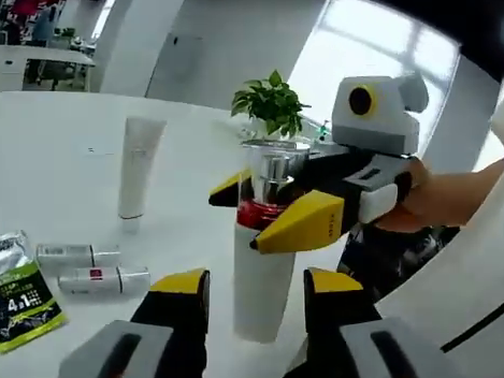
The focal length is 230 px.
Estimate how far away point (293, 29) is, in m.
2.362
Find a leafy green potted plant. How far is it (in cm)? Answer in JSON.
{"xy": [271, 103], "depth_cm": 104.2}
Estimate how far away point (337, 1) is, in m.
2.095
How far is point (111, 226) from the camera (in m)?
0.306
